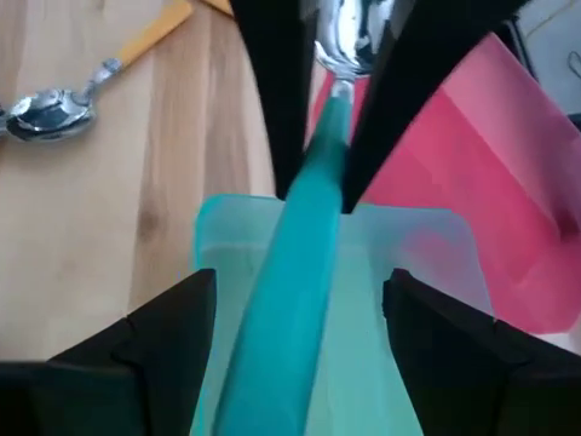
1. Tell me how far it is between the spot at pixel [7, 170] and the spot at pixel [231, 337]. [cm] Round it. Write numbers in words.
Eighteen centimetres.
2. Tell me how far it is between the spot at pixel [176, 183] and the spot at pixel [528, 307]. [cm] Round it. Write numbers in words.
Twenty-eight centimetres.
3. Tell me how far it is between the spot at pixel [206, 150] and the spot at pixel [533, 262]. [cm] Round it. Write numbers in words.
Thirty-one centimetres.
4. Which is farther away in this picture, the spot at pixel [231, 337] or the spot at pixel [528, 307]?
The spot at pixel [528, 307].
